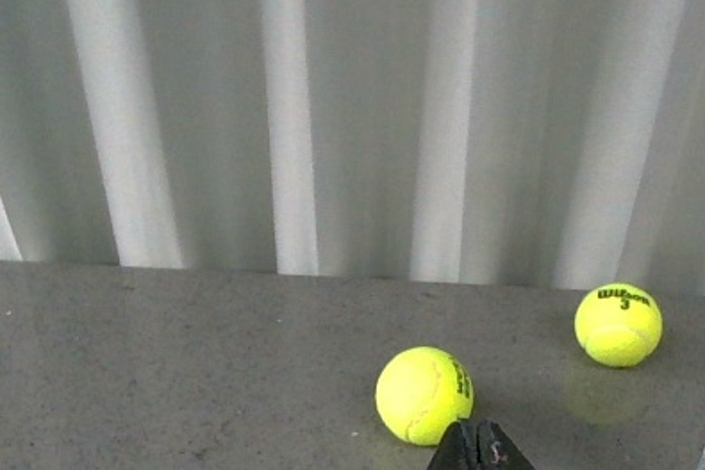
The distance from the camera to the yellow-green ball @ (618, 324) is 56.6 cm.
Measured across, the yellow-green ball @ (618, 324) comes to 6.7 cm.
